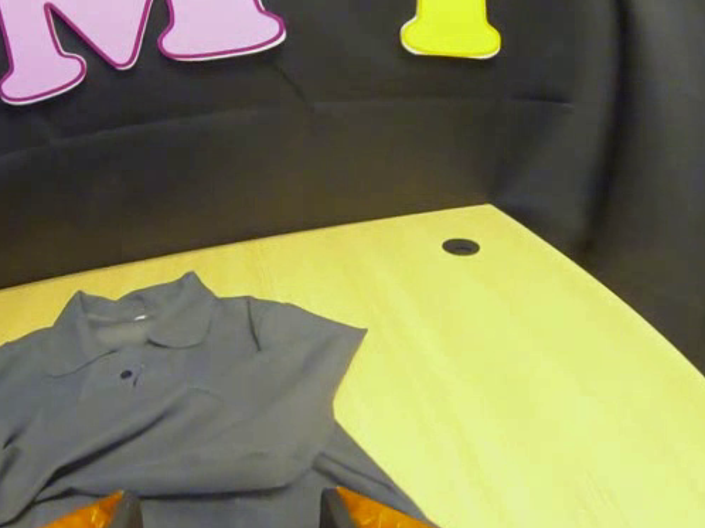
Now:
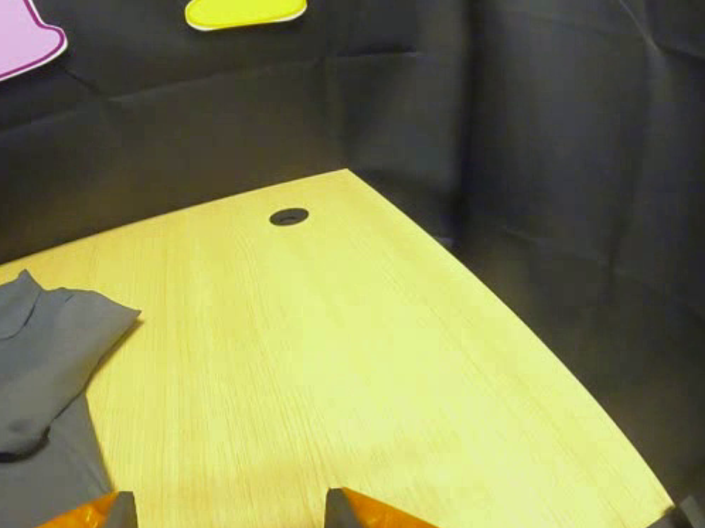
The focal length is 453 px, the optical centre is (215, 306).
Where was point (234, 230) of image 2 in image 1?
[408, 253]
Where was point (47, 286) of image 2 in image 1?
[220, 292]
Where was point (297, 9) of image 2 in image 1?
[493, 49]
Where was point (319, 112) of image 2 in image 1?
[485, 149]
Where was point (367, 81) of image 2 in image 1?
[527, 126]
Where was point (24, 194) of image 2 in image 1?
[190, 189]
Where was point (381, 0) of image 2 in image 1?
[549, 54]
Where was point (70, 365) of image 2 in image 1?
[320, 385]
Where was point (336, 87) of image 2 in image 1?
[503, 127]
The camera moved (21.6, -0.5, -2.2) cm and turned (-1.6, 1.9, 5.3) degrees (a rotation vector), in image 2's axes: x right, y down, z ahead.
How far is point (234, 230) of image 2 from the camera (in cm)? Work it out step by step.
Match in image 1: (408, 253)
Lens distortion: too large to triangulate
Estimated depth ≈ 58.6 cm
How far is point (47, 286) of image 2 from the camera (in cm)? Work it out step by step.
Match in image 1: (220, 292)
Lens distortion: too large to triangulate
Estimated depth ≈ 60.0 cm
